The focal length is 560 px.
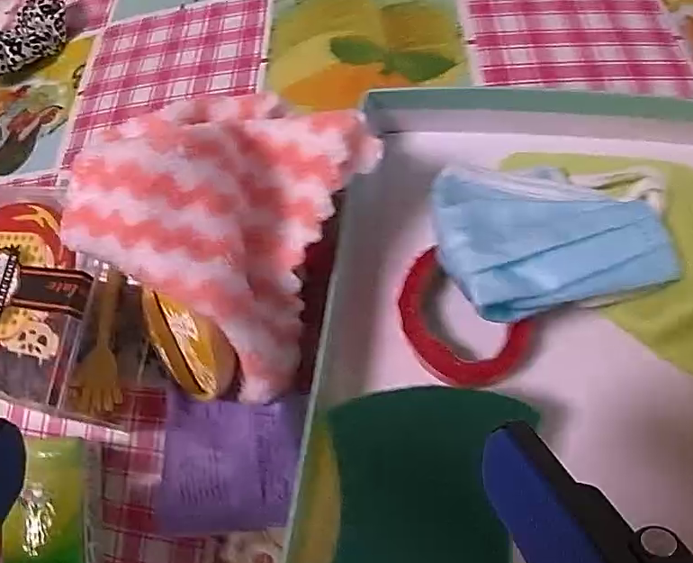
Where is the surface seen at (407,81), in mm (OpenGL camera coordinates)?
(35, 105, -282)

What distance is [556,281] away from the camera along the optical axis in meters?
0.18

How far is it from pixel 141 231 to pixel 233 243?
0.03m

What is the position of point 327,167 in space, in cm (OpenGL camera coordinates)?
(-0.7, 4.2, -20.0)

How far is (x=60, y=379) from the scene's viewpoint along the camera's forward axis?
7.39 inches

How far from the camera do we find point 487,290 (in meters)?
0.18

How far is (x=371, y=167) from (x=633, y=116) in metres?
0.13

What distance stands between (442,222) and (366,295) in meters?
0.05

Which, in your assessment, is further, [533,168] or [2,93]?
[2,93]

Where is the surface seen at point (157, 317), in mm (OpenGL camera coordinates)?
(-73, -14, -206)

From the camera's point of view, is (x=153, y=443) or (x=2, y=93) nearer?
(x=153, y=443)

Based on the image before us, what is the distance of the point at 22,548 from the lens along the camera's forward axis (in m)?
0.19

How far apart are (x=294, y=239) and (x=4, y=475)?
13.5 cm

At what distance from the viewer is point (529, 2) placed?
28.8 centimetres

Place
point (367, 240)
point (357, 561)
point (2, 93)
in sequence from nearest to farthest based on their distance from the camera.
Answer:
point (357, 561)
point (367, 240)
point (2, 93)

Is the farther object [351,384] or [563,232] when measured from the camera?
[351,384]

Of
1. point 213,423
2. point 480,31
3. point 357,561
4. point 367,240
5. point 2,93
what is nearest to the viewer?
point 357,561

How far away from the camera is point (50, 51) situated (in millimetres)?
338

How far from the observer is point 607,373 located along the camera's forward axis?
205 mm

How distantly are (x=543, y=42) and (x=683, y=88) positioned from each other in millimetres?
84

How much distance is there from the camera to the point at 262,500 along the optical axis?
203 mm

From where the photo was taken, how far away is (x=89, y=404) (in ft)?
0.76

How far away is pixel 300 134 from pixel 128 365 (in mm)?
137
